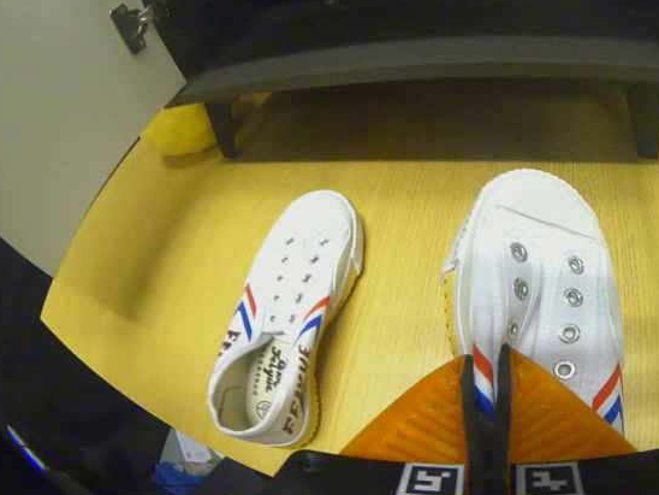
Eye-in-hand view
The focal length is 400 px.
Q1. So how far away from us is the spot at (434,282) in this picture? Measure in cm.
A1. 26.9

Q2. Is the spot at (370,108) at a shallower depth than the spot at (420,461)?
A2. No

Q3. Please tell me whether the spot at (462,452) or the spot at (343,123) is farther from the camera.
A3. spot at (343,123)

Q4. How far off is the spot at (183,339) from whoever took this picture? Measure in cm.
A4. 33.6

